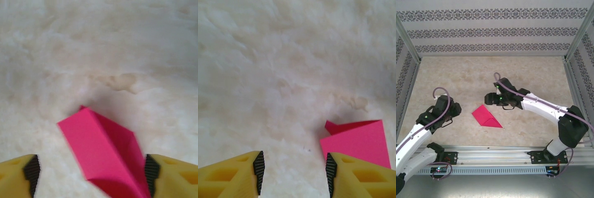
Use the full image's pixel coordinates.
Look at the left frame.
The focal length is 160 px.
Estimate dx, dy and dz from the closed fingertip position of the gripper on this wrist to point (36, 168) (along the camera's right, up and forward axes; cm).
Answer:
(-3.3, -0.5, 0.0)

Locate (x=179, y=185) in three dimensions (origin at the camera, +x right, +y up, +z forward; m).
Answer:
(0.031, -0.034, 0.063)

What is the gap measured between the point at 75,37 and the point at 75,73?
0.06 meters

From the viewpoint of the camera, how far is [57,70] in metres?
0.28

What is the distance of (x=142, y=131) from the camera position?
0.21 m

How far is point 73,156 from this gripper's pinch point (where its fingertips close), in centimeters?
18.1

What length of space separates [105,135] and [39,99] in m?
0.18

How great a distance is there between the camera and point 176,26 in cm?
19.7

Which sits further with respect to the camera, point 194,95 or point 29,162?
point 194,95

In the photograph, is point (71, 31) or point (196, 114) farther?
point (71, 31)

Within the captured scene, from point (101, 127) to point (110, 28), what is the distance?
5.83 inches

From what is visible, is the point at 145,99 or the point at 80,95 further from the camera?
the point at 80,95

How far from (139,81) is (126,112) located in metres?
0.04

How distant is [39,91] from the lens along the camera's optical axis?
30.3 centimetres

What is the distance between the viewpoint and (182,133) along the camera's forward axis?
0.621 ft

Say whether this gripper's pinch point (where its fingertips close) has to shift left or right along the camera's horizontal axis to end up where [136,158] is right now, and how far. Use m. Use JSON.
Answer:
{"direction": "right", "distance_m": 0.049}

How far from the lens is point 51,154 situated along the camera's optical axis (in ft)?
0.93

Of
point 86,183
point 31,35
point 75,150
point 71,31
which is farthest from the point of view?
point 31,35

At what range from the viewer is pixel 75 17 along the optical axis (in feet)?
0.89

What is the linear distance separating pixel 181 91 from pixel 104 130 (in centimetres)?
10.1

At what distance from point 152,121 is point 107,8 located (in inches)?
6.94

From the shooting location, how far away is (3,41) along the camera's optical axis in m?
0.37

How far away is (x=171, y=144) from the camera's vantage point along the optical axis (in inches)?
7.64

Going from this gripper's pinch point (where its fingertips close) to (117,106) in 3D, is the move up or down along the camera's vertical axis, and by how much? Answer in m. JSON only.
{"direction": "up", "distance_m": 0.026}

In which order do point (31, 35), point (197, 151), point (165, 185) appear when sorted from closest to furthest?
point (165, 185) → point (197, 151) → point (31, 35)

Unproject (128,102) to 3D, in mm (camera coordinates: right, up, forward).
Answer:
(40, -5, 221)

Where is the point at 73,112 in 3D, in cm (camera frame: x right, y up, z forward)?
(-4.1, -2.3, 26.3)
